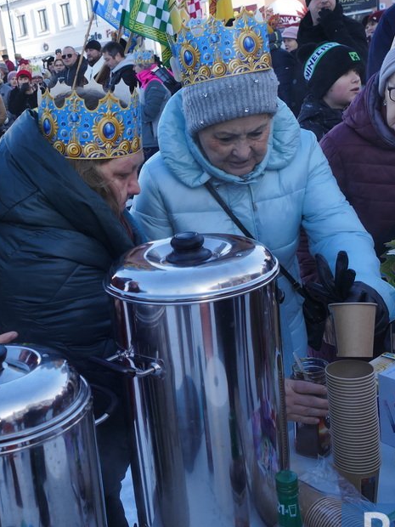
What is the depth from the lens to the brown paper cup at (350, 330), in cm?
122.5
